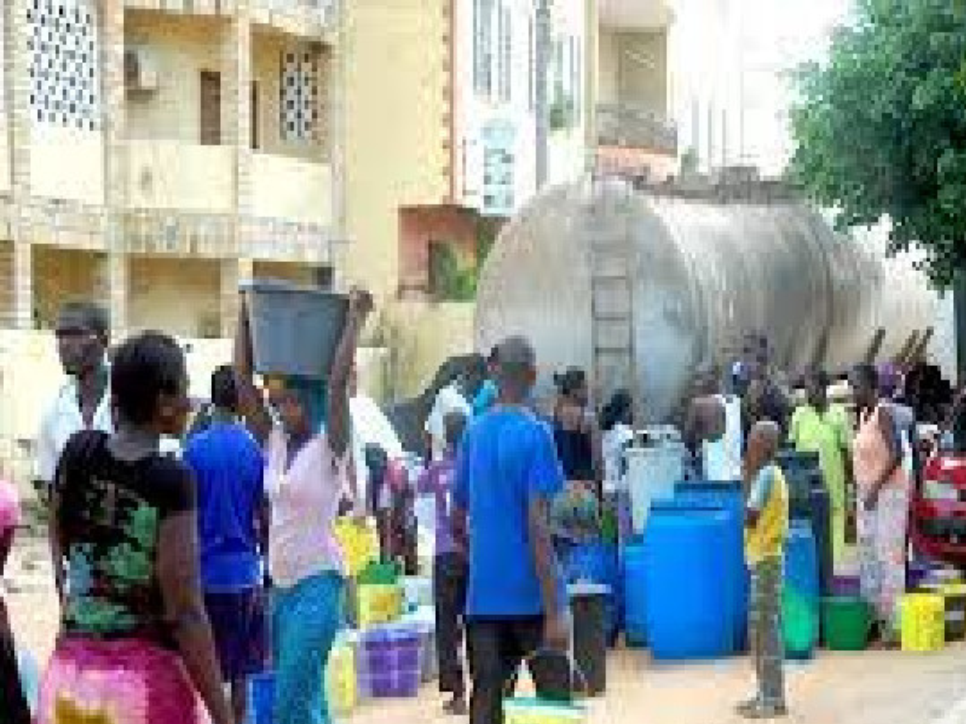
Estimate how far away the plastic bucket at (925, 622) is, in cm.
1310.9
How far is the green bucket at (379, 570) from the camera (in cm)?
1293.4
